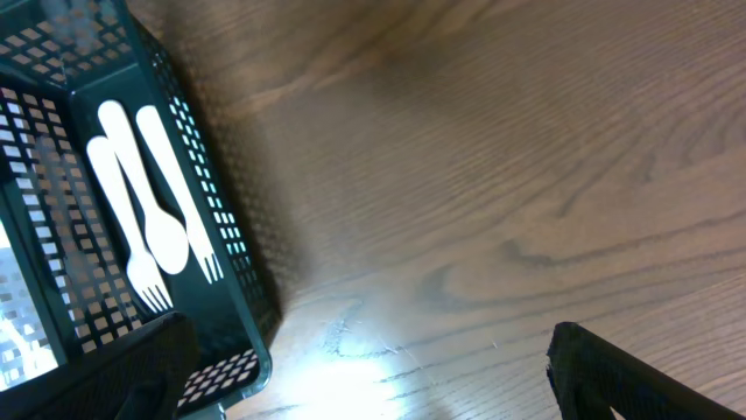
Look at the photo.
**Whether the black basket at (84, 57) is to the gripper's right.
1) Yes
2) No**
2)

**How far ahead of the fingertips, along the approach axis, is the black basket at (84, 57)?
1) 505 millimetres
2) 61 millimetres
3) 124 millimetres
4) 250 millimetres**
4)

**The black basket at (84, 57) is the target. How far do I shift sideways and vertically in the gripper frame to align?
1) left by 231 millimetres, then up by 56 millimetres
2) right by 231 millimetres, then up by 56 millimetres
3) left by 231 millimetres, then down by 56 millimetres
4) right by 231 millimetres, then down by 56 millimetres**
1)

